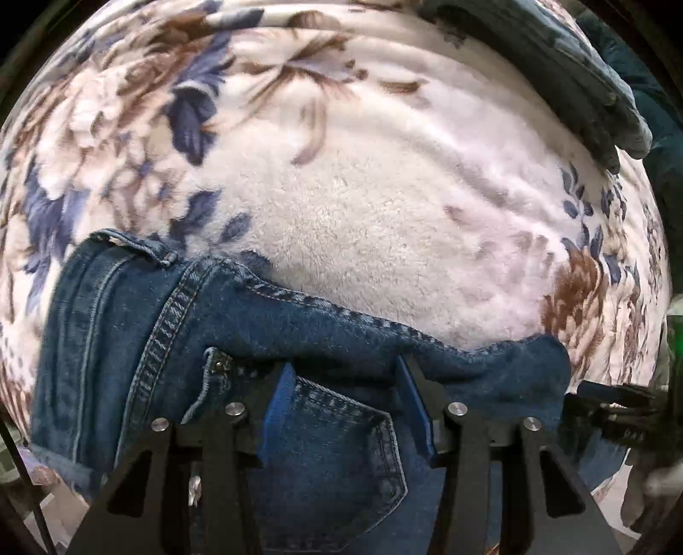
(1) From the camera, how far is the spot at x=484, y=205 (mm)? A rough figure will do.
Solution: 133 mm
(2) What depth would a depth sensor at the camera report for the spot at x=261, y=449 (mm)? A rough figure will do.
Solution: 62 mm
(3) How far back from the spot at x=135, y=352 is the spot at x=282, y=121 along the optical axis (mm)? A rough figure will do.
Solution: 21 mm
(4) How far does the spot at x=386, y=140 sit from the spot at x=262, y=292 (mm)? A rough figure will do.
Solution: 99 mm
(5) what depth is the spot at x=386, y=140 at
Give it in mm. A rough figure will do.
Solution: 120 mm
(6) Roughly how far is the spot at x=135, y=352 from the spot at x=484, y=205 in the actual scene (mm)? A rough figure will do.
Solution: 200 mm
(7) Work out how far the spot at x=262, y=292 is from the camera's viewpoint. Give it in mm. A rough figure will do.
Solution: 111 mm
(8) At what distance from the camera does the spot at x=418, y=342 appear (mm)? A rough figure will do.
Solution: 116 mm
